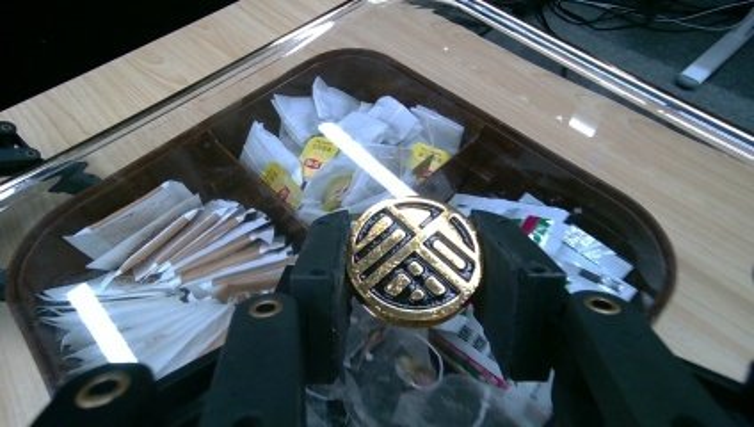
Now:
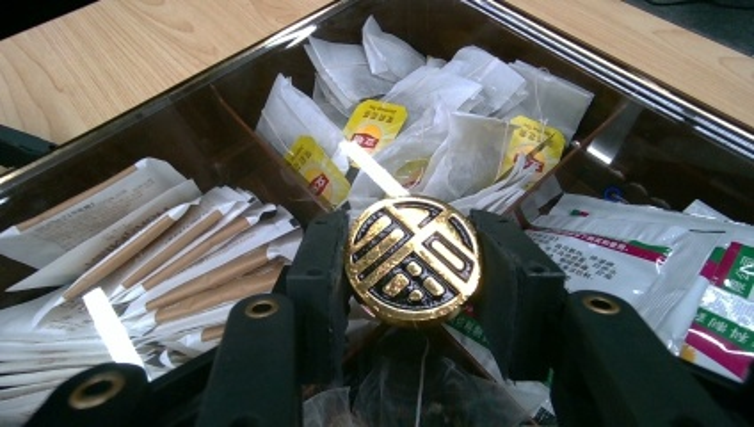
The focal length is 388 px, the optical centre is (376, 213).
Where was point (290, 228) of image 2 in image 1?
[264, 222]
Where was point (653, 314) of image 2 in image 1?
hidden
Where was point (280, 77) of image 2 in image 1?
[255, 123]
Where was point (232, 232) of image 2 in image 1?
[226, 226]
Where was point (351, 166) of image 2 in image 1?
[304, 180]
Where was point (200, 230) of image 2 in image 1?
[205, 226]
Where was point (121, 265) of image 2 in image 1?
[154, 251]
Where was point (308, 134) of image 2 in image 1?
[275, 161]
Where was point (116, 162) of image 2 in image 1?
[146, 185]
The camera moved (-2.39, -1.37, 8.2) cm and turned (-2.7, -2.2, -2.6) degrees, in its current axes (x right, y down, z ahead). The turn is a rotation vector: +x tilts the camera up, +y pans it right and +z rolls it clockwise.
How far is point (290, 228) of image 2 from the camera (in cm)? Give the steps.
Same point in image 1: (264, 222)
Lens distortion: small
Without the rotation = (264, 222) rotated by (2.7, 2.2, 2.6) degrees = (280, 199)
Shift in y = 199 - 228 = -29 px
Pixels from centre = 199 - 213 = -14 px
Depth = (focal length * move down - pixels from centre * move ahead) / shift = (388 * (-1.37) - (-14) * 8.2) / (-29) = (-531.56 - (-114.8)) / (-29) = -416.76 / (-29) = 14.4 cm
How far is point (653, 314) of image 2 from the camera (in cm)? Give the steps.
Same point in image 1: hidden, so can't triangulate
Estimated depth ~ 11.4 cm
